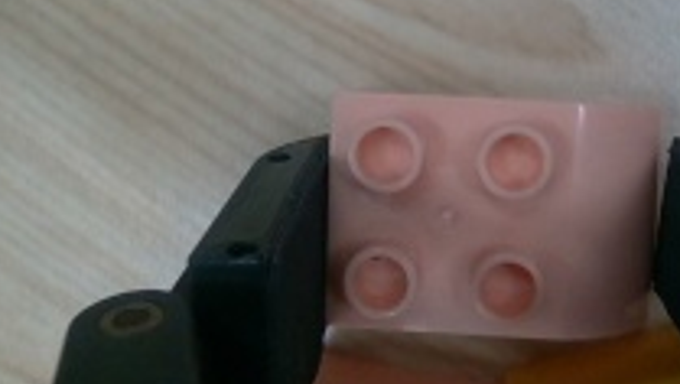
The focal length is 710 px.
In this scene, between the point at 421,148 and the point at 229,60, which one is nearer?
the point at 421,148

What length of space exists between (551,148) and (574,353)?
1.08 inches

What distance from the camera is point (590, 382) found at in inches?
3.67

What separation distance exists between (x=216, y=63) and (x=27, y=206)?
0.130 feet

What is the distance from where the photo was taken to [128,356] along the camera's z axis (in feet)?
0.213

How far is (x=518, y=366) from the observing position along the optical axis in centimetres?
9.6

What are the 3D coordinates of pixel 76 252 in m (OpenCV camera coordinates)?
(-0.043, 0.010, 0.123)

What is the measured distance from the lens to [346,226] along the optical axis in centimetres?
9.1

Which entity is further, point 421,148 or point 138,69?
point 138,69

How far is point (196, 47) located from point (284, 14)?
0.015 meters

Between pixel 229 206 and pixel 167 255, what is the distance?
0.044 meters

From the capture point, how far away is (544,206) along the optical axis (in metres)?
0.084

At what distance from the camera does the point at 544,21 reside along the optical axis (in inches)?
4.14

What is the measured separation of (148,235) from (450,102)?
0.059m

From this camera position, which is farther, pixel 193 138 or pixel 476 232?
pixel 193 138

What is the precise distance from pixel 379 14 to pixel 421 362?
0.055 m

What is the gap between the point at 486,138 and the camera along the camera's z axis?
8.4 centimetres

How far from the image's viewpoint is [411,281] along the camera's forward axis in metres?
0.088

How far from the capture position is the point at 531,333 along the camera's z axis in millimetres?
87

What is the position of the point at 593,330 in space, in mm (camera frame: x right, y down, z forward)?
(32, 17, 86)

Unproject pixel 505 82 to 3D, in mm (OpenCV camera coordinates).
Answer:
(26, -17, 107)
